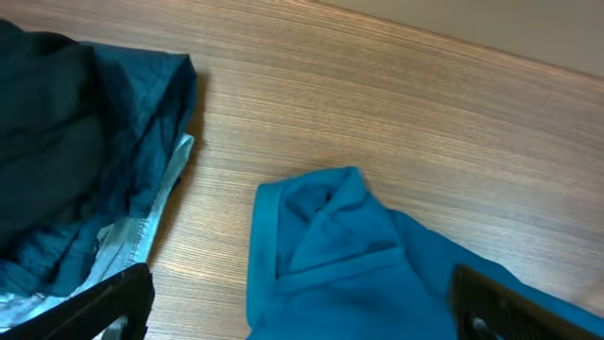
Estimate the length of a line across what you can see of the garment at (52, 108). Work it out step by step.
Real size ~ 16.3 cm
Edge pixels: (52, 34), (52, 222)
Size in pixels = 222 - 34 = 188 px
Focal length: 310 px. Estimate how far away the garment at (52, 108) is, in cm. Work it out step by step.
Distance = focal length * real size / size in pixels = 310 * 16.3 / 188 = 26.9 cm
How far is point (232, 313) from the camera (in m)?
0.370
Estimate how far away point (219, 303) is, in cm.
36.9
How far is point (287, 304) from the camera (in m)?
0.356
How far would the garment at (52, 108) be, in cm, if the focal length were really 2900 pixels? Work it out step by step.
Distance = focal length * real size / size in pixels = 2900 * 16.3 / 188 = 251.4 cm
